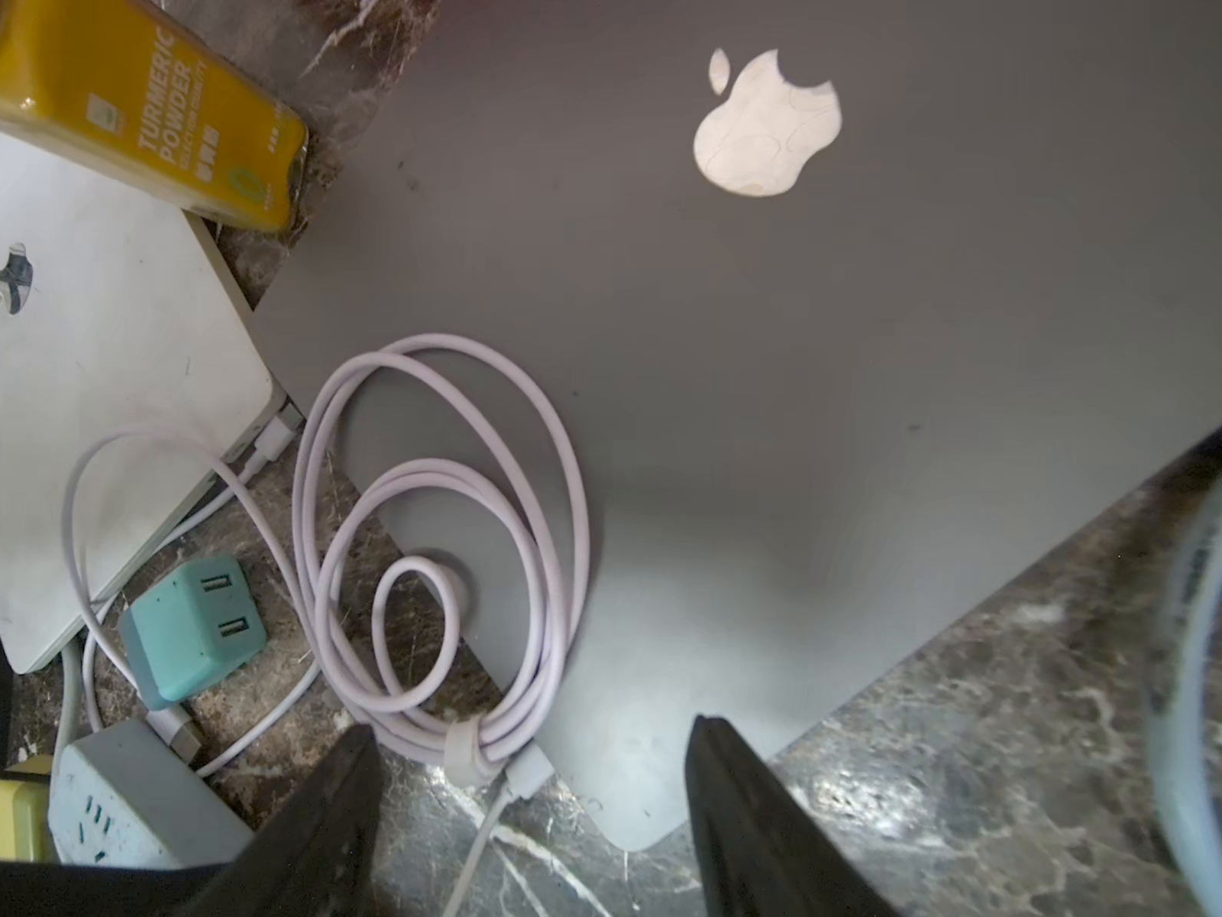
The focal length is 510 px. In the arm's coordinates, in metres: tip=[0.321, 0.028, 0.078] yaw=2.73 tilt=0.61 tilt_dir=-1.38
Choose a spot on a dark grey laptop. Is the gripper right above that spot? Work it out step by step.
Dark grey laptop: at (799, 380)
Spot straight below the gripper: (606, 657)
Gap right in the image ≈ 0.048 m
Gap up in the image ≈ 0.069 m
Image right, in the arm's axes = (cos(yaw), sin(yaw)) = (cos(2.73), sin(2.73)) = (-0.916, 0.400)
Image up, in the arm's axes = (-sin(yaw), cos(yaw)) = (-0.400, -0.916)
Move = gap right × image right + gap up × image up = 0.048 × (-0.916, 0.400) + 0.069 × (-0.400, -0.916) = (-0.072, -0.044) m
New position = tip + move = (0.321, 0.028) + (-0.072, -0.044) = (0.249, -0.016) m
Distance to move = √((-0.072)² + (-0.044)²) = 0.084 m
Lined up (within 0.02 m)? 0.084 ≥ 0.02, so no
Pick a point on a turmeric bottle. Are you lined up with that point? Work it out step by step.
Turmeric bottle: at (124, 119)
Spot straight below the gripper: (606, 657)
Gap right in the image ≈ -0.125 m
Gap up in the image ≈ 0.139 m
Image right, in the arm's axes = (cos(yaw), sin(yaw)) = (cos(2.73), sin(2.73)) = (-0.916, 0.400)
Image up, in the arm's axes = (-sin(yaw), cos(yaw)) = (-0.400, -0.916)
Move = gap right × image right + gap up × image up = -0.125 × (-0.916, 0.400) + 0.139 × (-0.400, -0.916) = (0.059, -0.177) m
New position = tip + move = (0.321, 0.028) + (0.059, -0.177) = (0.380, -0.149) m
Distance to move = √(0.059² + (-0.177)²) = 0.187 m
Lined up (within 0.02 m)? 0.187 ≥ 0.02, so no
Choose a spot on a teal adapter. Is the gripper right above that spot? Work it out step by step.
Teal adapter: at (194, 627)
Spot straight below the gripper: (606, 657)
Gap right in the image ≈ -0.155 m
Gap up in the image ≈ -0.008 m, ignoring height (the point only appears above the landing spot because of the viewpoint)
Image right, in the arm's axes = (cos(yaw), sin(yaw)) = (cos(2.73), sin(2.73)) = (-0.916, 0.400)
Image up, in the arm's axes = (-sin(yaw), cos(yaw)) = (-0.400, -0.916)
Move = gap right × image right + gap up × image up = -0.155 × (-0.916, 0.400) + (-0.008) × (-0.400, -0.916) = (0.145, -0.055) m
New position = tip + move = (0.321, 0.028) + (0.145, -0.055) = (0.466, -0.027) m
Distance to move = √(0.145² + (-0.055)²) = 0.155 m
Lined up (within 0.02 m)? 0.155 ≥ 0.02, so no
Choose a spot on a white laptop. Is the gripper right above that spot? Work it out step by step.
White laptop: at (76, 380)
Spot straight below the gripper: (606, 657)
Gap right in the image ≈ -0.249 m
Gap up in the image ≈ 0.085 m
Image right, in the arm's axes = (cos(yaw), sin(yaw)) = (cos(2.73), sin(2.73)) = (-0.916, 0.400)
Image up, in the arm's axes = (-sin(yaw), cos(yaw)) = (-0.400, -0.916)
Move = gap right × image right + gap up × image up = -0.249 × (-0.916, 0.400) + 0.085 × (-0.400, -0.916) = (0.194, -0.177) m
New position = tip + move = (0.321, 0.028) + (0.194, -0.177) = (0.515, -0.149) m
Distance to move = √(0.194² + (-0.177)²) = 0.263 m
Lined up (within 0.02 m)? 0.263 ≥ 0.02, so no
